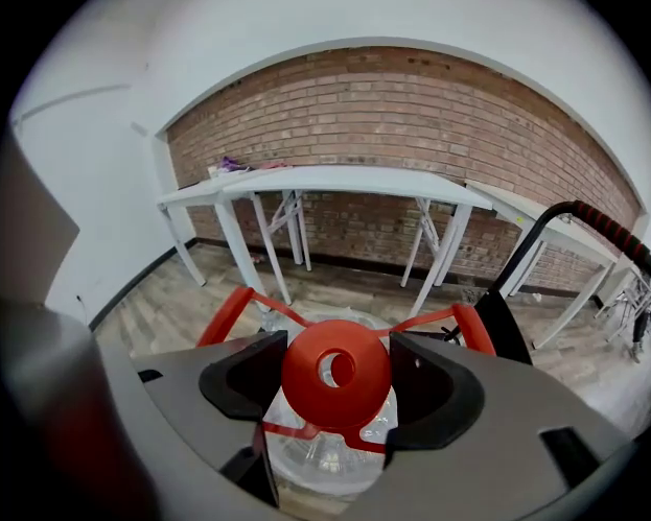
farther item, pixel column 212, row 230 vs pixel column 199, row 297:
Pixel column 212, row 230.
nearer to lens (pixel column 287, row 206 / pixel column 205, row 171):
Pixel column 287, row 206.
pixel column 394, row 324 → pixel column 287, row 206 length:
89 cm.
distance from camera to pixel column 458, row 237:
75 cm.
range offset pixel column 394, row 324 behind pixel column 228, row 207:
26 cm.
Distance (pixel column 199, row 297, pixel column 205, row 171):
110 cm.
